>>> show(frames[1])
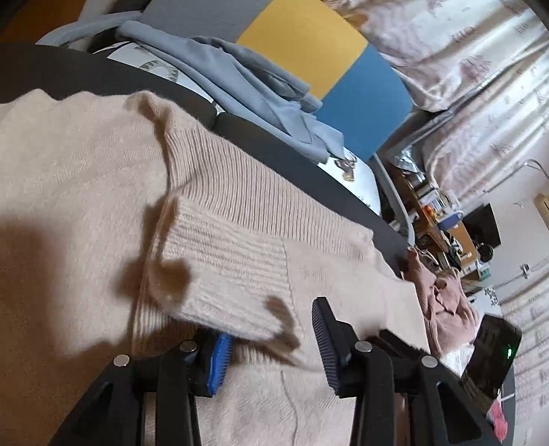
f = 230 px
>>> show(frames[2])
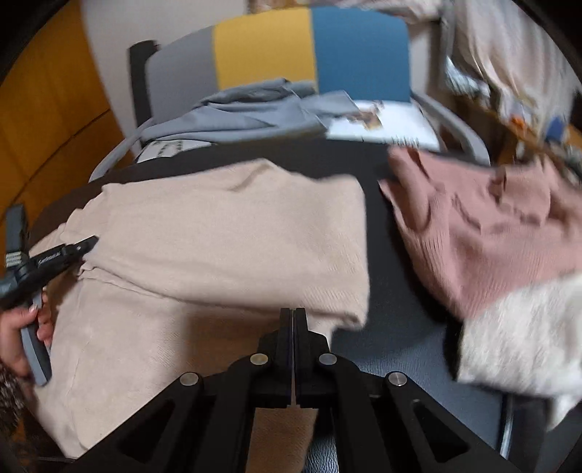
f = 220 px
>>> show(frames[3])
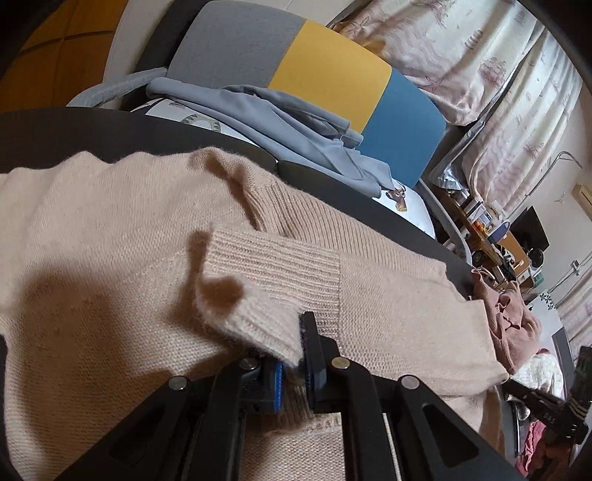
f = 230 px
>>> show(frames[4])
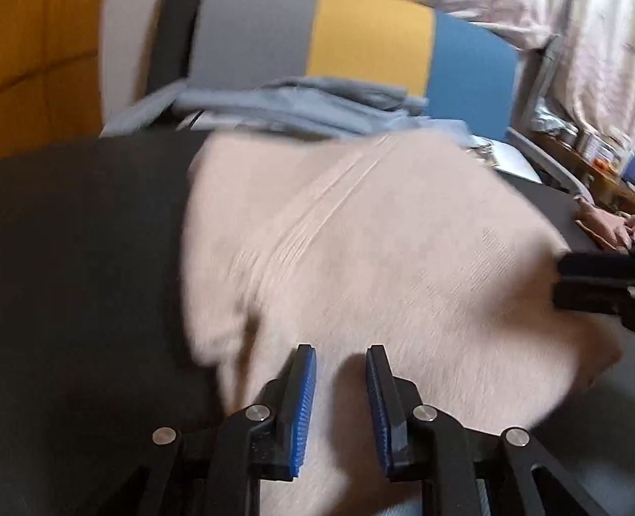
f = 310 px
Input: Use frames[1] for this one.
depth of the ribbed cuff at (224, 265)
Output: Approx. 12.6 centimeters
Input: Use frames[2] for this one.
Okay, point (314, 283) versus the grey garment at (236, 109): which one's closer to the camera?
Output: Point (314, 283)
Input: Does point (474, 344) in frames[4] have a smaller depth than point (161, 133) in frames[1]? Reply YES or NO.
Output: YES
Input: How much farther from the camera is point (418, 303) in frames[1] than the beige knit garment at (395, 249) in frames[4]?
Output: 15.3 centimeters
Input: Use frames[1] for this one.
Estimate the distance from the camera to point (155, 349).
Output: Approx. 8.7 centimeters
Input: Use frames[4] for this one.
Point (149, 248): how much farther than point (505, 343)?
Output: Approx. 5.6 centimeters
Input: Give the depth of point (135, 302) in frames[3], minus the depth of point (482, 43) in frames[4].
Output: -68.7 centimeters
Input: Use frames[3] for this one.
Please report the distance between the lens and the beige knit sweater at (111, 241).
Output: Approx. 9.8 centimeters
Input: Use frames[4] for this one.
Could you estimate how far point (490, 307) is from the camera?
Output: Approx. 12.9 centimeters
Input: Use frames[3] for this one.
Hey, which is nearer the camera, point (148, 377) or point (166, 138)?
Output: Point (148, 377)
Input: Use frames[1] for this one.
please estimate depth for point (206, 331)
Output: Approx. 9.0 centimeters
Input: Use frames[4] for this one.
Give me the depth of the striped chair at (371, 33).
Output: Approx. 75.2 centimeters
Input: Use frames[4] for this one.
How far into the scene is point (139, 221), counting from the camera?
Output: Approx. 19.3 centimeters
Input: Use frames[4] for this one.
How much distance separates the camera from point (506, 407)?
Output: Approx. 9.7 centimeters
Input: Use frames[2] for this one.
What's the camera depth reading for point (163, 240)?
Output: Approx. 20.8 centimeters
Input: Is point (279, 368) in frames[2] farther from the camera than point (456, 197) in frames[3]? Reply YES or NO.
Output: NO
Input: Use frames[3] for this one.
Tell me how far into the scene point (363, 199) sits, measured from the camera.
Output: Approx. 33.4 centimeters
